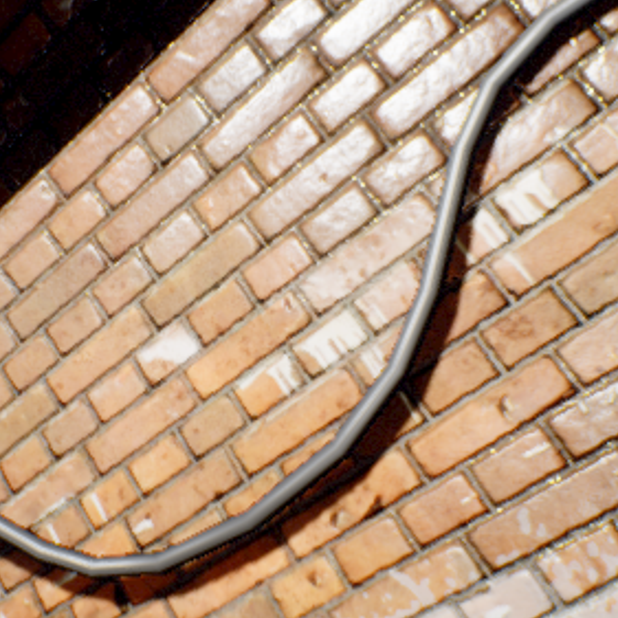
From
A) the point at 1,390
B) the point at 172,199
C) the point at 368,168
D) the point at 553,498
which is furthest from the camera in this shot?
the point at 1,390

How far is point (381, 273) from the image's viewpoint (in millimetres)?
1389

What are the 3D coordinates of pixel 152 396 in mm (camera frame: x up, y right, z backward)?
(-194, -353, -1523)

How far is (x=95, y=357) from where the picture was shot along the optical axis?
1564 mm

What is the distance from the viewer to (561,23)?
1.26m

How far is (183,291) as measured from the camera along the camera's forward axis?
1506 mm

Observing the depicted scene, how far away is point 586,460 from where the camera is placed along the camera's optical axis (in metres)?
1.27

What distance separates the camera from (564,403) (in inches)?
50.6

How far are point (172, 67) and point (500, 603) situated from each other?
121 cm

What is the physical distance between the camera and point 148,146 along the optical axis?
150 centimetres

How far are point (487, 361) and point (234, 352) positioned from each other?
50 cm

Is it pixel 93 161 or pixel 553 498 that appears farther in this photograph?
pixel 93 161

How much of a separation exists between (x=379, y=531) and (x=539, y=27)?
942mm

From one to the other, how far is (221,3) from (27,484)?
1174 millimetres

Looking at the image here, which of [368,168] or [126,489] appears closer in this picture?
[368,168]

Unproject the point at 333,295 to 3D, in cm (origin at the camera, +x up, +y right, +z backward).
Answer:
(3, 4, -142)

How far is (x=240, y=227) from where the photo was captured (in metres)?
1.47

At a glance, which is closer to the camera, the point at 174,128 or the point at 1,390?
the point at 174,128

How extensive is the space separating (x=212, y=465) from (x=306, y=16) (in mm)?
937

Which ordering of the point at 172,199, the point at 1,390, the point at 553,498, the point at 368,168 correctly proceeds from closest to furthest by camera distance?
the point at 553,498, the point at 368,168, the point at 172,199, the point at 1,390

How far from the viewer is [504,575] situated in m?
1.29

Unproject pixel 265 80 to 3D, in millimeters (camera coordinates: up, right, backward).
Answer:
(469, -99, -1436)

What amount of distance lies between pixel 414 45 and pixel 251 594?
113cm
